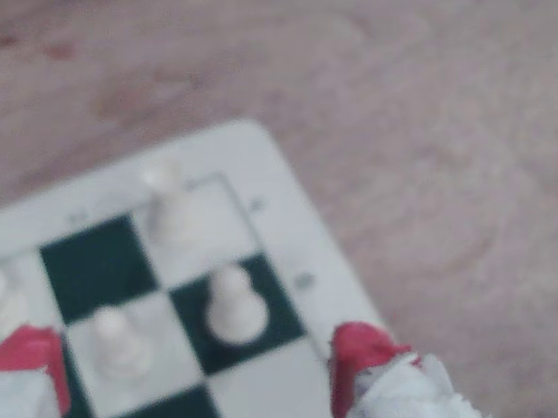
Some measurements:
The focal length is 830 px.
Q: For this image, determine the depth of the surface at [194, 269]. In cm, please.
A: 28.9
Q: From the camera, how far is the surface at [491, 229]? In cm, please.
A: 29.3
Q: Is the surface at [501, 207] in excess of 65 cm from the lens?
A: no
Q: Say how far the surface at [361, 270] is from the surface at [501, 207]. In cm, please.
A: 5.9
